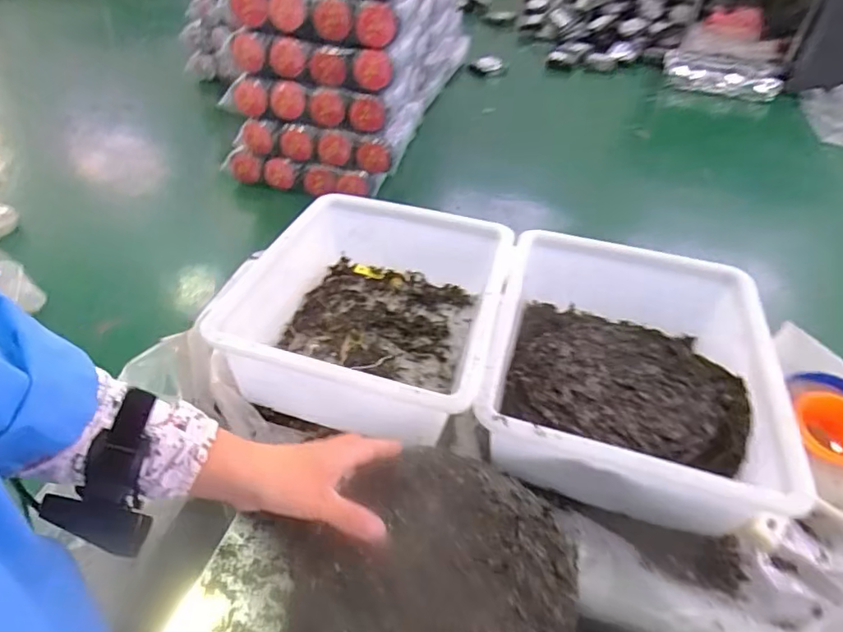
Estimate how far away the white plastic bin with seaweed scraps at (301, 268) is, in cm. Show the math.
Endpoints: (200, 315), (483, 372)
Physical size ≈ 35.6 cm
Size in the image = √((483 − 200)² + (372 − 315)²) = 289 px
Focal length ≈ 560 px
Distance = focal length × physical size / size in the image = 560 × 35.6 / 289 = 69.0 cm
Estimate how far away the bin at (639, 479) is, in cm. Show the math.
Endpoints: (474, 406), (792, 406)
Physical size ≈ 36.4 cm
Size in the image = 792 − 474 = 318 px
Distance = focal length × physical size / size in the image = 560 × 36.4 / 318 = 64.1 cm
